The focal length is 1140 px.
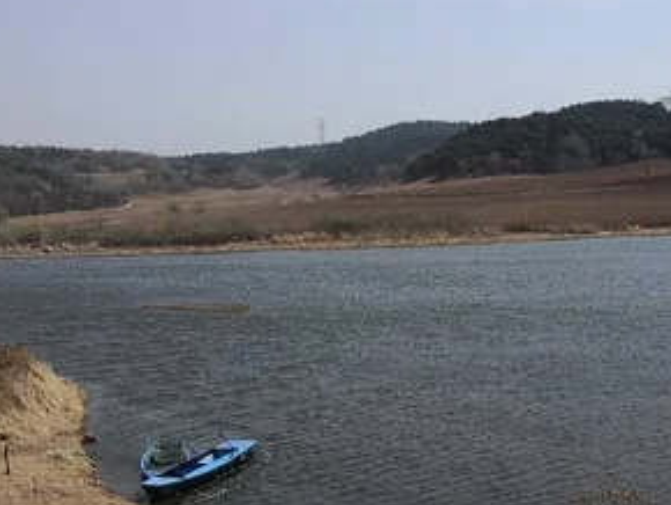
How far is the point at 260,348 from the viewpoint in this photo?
3328cm

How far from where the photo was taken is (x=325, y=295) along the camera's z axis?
5007 centimetres

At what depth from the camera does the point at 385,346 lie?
32.6 metres

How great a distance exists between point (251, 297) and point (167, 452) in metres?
32.4

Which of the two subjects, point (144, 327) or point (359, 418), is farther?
point (144, 327)

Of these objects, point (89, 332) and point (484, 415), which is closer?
point (484, 415)

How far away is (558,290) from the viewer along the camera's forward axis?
153 feet

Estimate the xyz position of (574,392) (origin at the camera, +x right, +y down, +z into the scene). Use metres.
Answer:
(4.96, 2.90, 23.59)

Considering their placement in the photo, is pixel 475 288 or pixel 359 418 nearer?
pixel 359 418

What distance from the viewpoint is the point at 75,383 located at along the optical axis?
2797 centimetres

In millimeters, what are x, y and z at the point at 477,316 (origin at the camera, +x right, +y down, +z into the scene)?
(4853, 2177, 38872)

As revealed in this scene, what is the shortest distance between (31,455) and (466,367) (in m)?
12.0

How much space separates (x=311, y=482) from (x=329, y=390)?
8323mm

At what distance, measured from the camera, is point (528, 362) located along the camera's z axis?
28.0 m

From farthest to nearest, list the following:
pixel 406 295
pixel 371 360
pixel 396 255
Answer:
pixel 396 255, pixel 406 295, pixel 371 360

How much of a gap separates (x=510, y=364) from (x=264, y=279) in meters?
35.0

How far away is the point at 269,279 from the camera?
202 feet

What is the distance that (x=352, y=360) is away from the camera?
30.1 metres

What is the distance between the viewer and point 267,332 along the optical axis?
122ft

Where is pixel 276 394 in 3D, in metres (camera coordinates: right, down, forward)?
(-1.31, 3.17, 25.40)

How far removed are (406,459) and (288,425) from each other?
4094 millimetres

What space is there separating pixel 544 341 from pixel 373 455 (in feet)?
45.2

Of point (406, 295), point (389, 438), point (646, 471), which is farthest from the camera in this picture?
point (406, 295)
